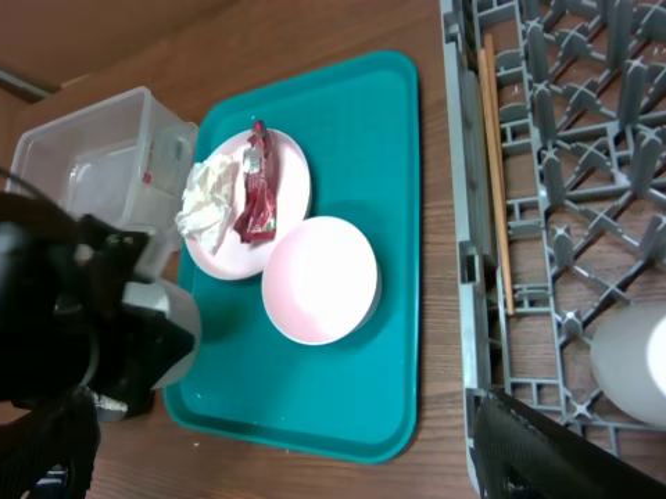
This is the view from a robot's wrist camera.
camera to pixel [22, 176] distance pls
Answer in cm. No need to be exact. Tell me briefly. 66 cm.
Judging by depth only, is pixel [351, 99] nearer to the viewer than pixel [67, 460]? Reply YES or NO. NO
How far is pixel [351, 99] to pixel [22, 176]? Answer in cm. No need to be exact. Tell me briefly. Close to 54 cm.
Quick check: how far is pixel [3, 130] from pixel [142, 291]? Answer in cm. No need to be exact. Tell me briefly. Approximately 91 cm.
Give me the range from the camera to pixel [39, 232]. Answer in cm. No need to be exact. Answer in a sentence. It's roughly 22 cm from the lens.
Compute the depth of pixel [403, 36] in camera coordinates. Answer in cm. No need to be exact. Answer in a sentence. Its depth is about 50 cm.
